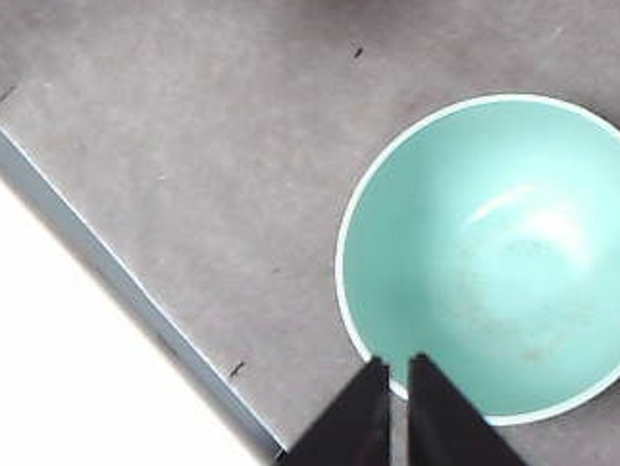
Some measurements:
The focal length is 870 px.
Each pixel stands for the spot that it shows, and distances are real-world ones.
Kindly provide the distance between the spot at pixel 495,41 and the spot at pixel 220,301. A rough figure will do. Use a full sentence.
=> Going straight from the spot at pixel 495,41 to the spot at pixel 220,301 covers 17 cm.
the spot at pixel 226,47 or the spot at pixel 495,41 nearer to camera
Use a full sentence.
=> Depth-wise, of the spot at pixel 226,47 and the spot at pixel 495,41, the nearer is the spot at pixel 495,41.
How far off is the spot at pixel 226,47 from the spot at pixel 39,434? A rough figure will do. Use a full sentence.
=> The direct distance between the spot at pixel 39,434 and the spot at pixel 226,47 works out to 20 cm.
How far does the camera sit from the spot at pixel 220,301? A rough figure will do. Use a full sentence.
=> In this image, the depth of the spot at pixel 220,301 is roughly 40 cm.
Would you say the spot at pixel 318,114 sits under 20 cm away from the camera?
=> No
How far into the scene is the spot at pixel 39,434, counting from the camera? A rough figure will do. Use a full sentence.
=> Measured from the camera, the spot at pixel 39,434 is 42 cm away.
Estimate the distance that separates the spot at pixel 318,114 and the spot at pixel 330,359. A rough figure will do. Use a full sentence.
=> A straight line from the spot at pixel 318,114 to the spot at pixel 330,359 would be 12 cm long.
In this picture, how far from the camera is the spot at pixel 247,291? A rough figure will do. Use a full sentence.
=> From the viewpoint of this photo, the spot at pixel 247,291 is 40 cm away.
